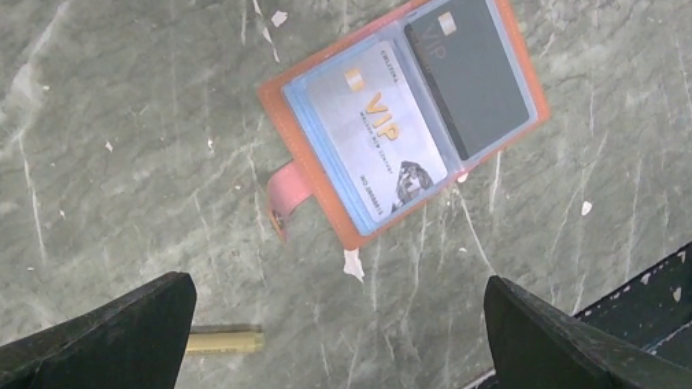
Which direction, left or right, aligns the end effector with the dark grey card seen at [456, 43]?
A) left
B) right
=> B) right
Let me know the depth of the thin whitish credit card seen at [365, 104].
A) 28.9 centimetres
B) 13.4 centimetres
C) 62.4 centimetres
=> A) 28.9 centimetres
